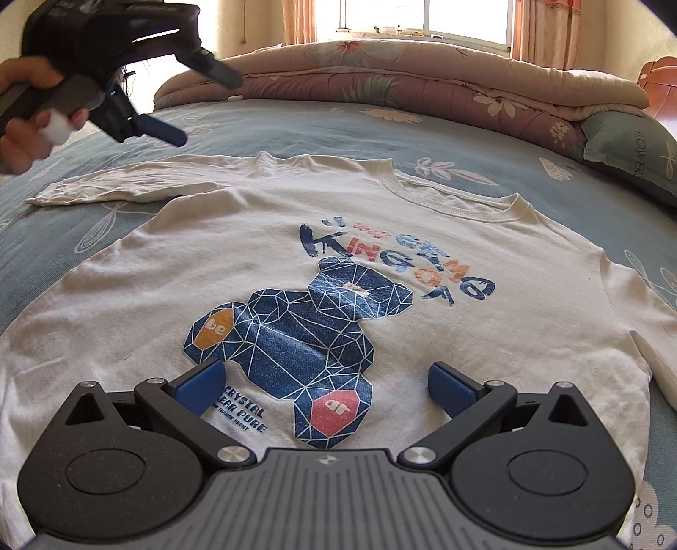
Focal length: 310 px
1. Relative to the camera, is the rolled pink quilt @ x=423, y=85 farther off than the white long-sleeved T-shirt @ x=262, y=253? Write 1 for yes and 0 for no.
1
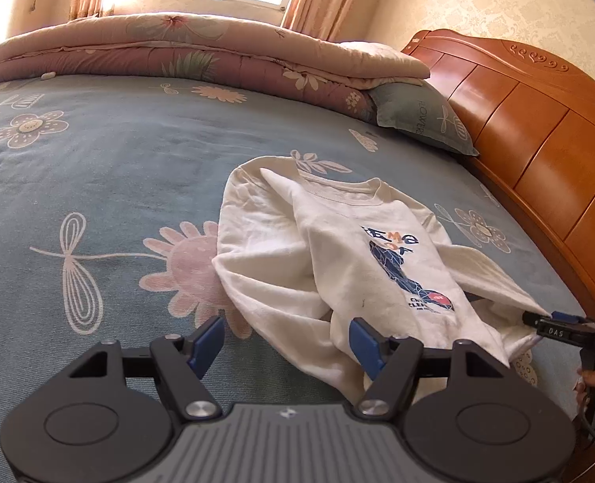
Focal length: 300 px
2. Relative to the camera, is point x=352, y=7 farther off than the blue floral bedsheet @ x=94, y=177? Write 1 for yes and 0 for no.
1
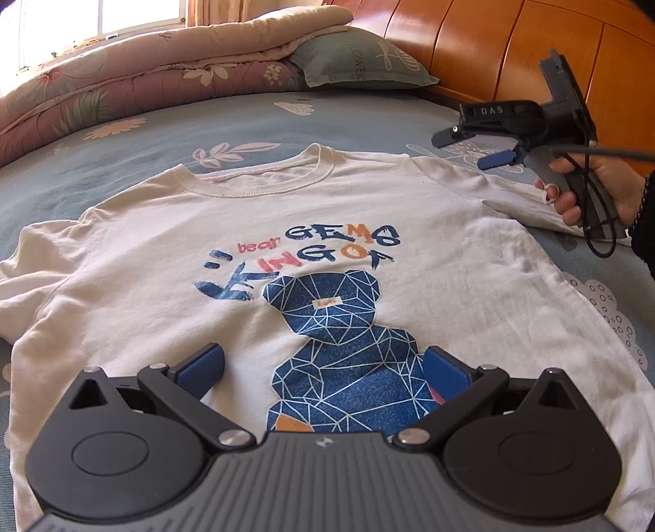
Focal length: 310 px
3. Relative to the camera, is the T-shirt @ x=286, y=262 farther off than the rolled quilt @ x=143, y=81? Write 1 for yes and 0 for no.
0
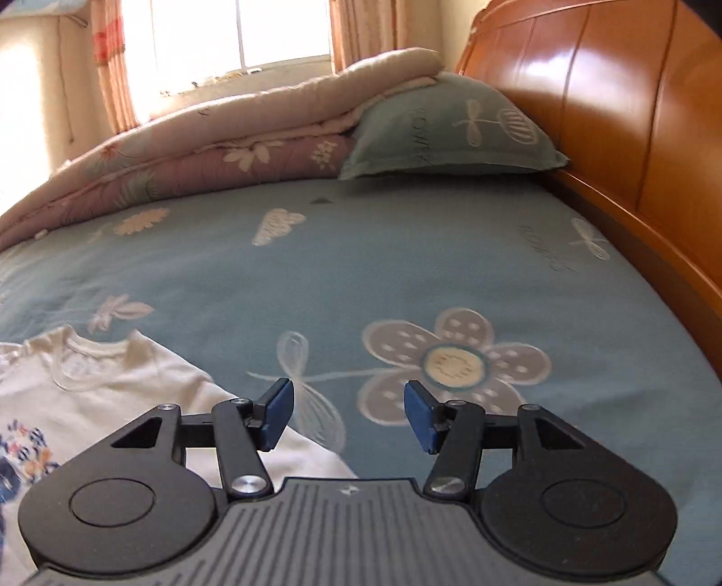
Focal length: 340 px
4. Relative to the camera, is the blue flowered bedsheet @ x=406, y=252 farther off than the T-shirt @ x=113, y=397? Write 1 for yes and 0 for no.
1
